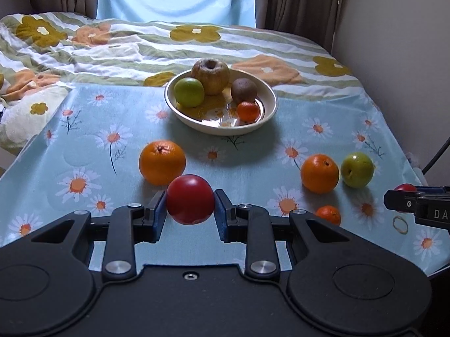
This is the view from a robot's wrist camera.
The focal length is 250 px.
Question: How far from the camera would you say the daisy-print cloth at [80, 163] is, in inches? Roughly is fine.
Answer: 14 in

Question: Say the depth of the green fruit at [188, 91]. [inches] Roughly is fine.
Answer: 16 in

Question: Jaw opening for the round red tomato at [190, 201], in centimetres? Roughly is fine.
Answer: 3 cm

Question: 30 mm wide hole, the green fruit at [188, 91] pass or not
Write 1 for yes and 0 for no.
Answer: 0

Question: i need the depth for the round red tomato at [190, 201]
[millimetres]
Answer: 135 mm

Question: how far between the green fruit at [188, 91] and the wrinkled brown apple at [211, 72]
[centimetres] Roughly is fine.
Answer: 6 cm

